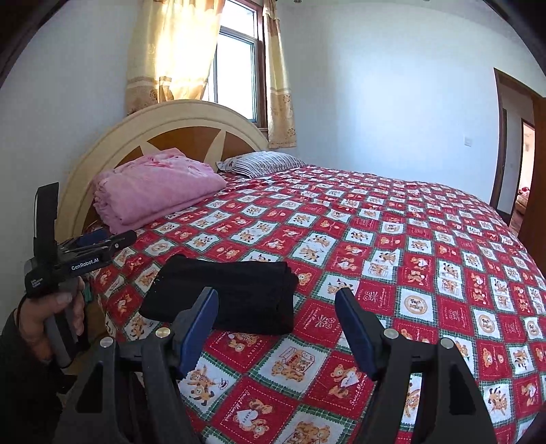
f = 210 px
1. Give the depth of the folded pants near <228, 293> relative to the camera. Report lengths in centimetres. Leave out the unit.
36.2
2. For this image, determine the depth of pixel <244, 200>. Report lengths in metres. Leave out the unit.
0.865
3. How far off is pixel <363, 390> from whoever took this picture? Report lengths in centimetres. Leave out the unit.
20.4
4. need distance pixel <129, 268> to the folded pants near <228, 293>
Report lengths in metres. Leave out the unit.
0.324
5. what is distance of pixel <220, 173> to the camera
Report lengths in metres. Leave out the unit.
1.387
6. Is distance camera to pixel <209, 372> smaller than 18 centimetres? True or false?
False.
